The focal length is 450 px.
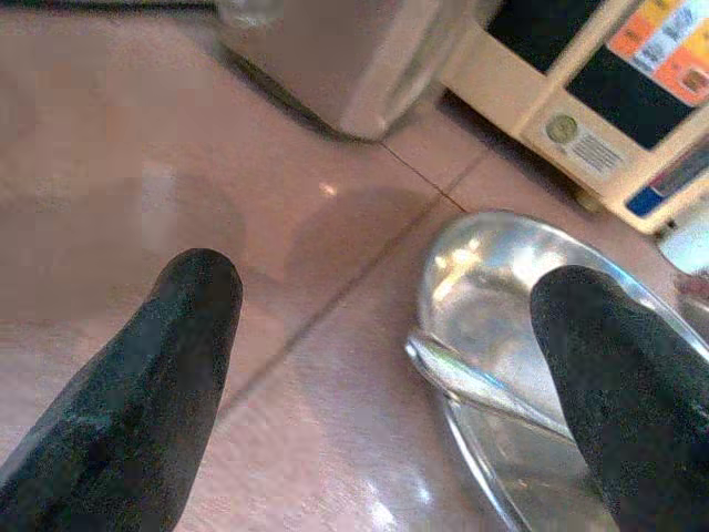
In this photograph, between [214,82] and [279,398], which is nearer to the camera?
[279,398]

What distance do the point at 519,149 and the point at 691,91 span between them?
11.9 centimetres

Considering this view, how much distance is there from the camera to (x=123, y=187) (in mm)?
162

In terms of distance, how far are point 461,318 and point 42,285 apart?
0.155m

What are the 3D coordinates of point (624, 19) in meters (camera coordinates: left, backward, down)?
(-0.159, -0.263, -0.148)

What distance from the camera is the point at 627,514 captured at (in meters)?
0.068

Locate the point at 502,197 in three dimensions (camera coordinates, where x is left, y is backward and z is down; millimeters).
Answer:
(-97, -297, -47)

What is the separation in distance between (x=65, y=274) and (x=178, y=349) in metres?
0.089

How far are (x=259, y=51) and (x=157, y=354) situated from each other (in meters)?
0.203

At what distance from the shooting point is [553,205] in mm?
328

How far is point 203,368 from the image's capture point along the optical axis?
7.5 cm

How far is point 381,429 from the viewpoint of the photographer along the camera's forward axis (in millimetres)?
149

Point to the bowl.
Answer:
[532, 367]

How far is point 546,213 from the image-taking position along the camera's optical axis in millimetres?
314

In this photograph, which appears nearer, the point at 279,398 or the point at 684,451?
the point at 684,451

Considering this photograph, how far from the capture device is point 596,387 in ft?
0.249

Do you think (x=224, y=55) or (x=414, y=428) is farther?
(x=224, y=55)

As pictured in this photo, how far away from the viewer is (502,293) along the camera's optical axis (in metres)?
0.218
